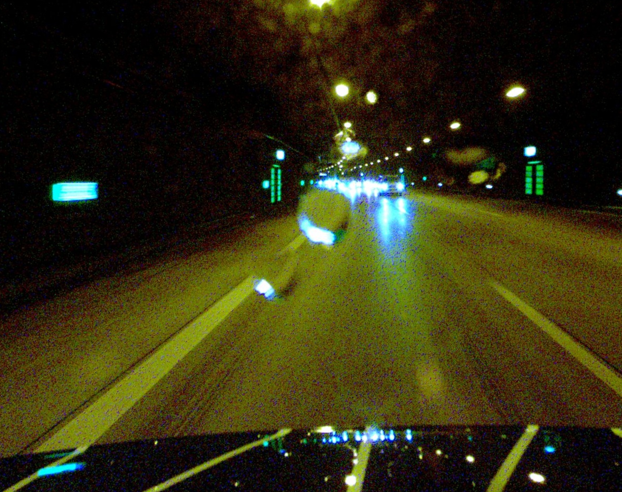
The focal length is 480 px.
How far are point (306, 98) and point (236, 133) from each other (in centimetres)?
326

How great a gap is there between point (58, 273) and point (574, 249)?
33.4 feet

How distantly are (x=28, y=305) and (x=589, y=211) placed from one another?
63.8 feet

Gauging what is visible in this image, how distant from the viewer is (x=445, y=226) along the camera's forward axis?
51.1 ft

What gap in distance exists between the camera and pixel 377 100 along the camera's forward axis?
2000 centimetres

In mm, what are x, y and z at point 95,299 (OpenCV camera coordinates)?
(-3211, 768, 7928)

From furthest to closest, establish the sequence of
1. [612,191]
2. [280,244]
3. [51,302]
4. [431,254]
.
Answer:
[612,191], [280,244], [431,254], [51,302]

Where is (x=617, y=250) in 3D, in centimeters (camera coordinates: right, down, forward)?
(644, 13, 945)

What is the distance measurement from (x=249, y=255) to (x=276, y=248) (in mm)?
1032

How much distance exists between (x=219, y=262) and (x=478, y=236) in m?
6.87

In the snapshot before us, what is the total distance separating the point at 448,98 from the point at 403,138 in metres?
19.8

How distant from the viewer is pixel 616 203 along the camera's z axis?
18.7 m

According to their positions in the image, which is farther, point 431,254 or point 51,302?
point 431,254

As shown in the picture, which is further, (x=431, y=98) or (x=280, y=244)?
(x=431, y=98)

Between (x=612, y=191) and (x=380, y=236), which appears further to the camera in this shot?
(x=612, y=191)

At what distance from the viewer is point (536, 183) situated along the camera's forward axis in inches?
1093

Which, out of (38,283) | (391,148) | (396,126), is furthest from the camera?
(391,148)

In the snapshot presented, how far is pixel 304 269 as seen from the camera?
9.42m

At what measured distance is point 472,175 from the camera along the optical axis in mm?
42891

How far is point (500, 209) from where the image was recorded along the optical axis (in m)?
21.8

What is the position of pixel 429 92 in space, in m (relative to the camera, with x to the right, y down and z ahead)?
(4.62, -5.93, 17.74)

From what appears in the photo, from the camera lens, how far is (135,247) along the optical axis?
12249 millimetres

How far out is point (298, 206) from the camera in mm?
32417
